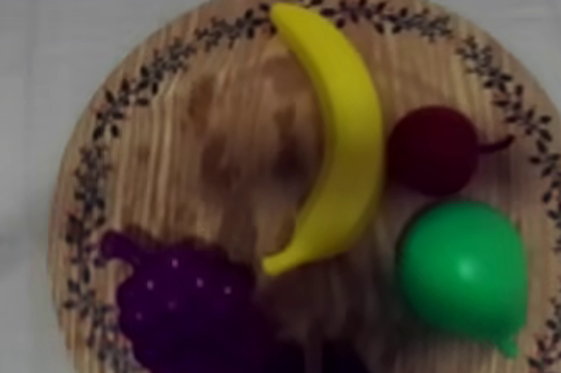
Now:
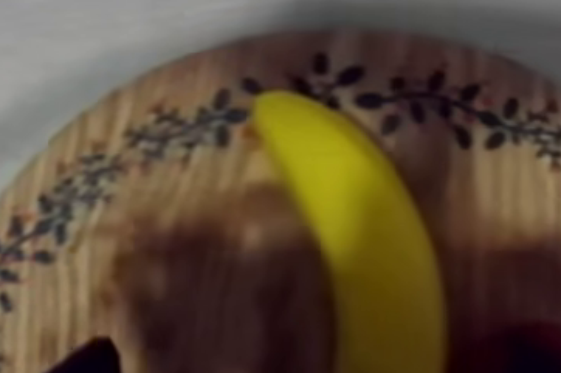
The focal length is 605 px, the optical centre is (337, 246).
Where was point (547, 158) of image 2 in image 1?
[426, 37]
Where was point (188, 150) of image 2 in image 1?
[231, 40]
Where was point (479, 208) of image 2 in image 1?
[393, 62]
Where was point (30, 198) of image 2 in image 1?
[135, 69]
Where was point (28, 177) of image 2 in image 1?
[134, 57]
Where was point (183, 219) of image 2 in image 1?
[229, 78]
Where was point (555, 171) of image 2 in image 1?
[432, 43]
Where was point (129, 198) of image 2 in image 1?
[197, 67]
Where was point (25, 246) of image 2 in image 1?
[130, 97]
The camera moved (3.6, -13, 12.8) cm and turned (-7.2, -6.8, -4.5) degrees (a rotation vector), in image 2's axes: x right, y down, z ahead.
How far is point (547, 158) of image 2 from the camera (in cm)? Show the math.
Match in image 1: (426, 37)
Lens distortion: too large to triangulate
Depth by eye ~ 18.0 cm
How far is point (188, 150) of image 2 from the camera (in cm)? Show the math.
Match in image 1: (231, 40)
Lens distortion: too large to triangulate
Depth by eye ~ 18.5 cm
